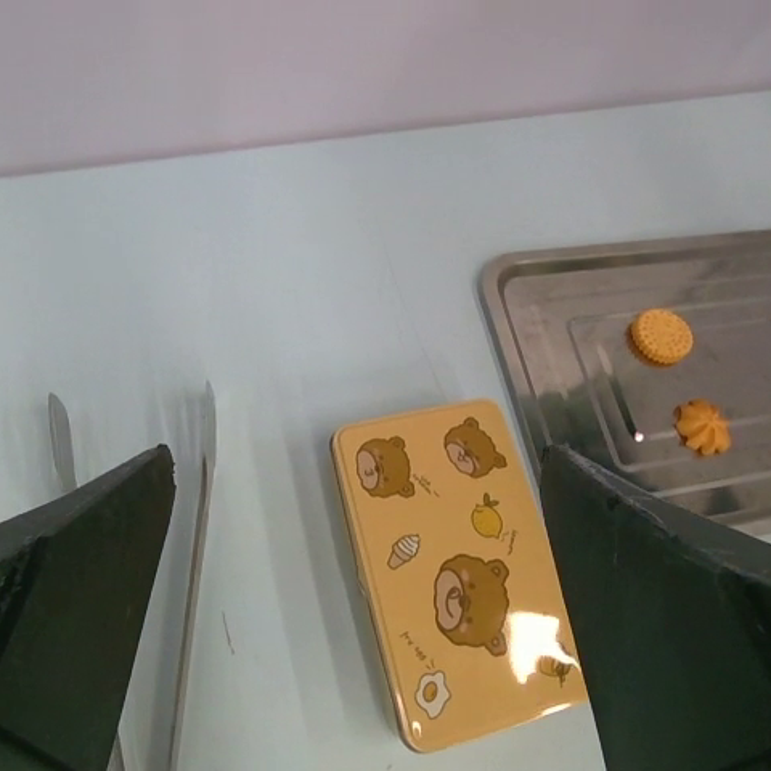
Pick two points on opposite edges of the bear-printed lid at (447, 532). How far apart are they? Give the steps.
Actual size ~ 18.6 cm
Endpoints: (417, 412), (497, 727)
Size in the image = sqrt((497 - 417)**2 + (727 - 412)**2) = 325 px
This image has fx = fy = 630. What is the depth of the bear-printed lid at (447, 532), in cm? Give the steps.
Distance = focal length * actual size / size in the image = 630 * 18.6 / 325 = 36.1 cm
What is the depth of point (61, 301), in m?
0.466
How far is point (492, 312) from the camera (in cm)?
49.9
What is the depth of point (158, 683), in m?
0.371
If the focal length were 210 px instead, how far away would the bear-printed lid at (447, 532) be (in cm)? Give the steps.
Distance = focal length * actual size / size in the image = 210 * 18.6 / 325 = 12.0 cm
